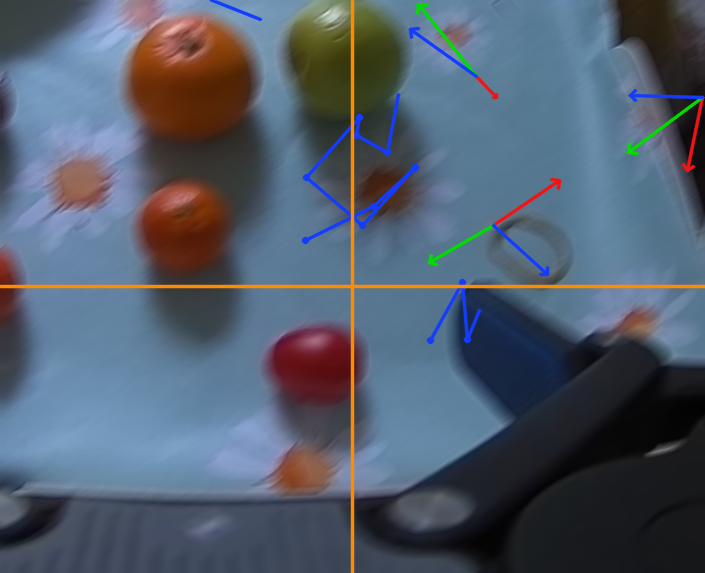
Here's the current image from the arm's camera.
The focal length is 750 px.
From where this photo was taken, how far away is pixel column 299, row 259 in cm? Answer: It's 31.6 cm away.
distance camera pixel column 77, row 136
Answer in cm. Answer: That's 32.2 cm.
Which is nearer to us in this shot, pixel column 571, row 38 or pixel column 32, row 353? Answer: Pretty sure it's pixel column 32, row 353.
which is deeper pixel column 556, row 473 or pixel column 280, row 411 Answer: It would be pixel column 280, row 411.
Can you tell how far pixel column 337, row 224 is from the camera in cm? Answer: Roughly 32.5 cm from the viewpoint.
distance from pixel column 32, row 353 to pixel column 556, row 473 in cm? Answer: Best guess: 25.3 cm.
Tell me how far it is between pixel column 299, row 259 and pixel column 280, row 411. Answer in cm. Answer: They're about 6.6 cm apart.
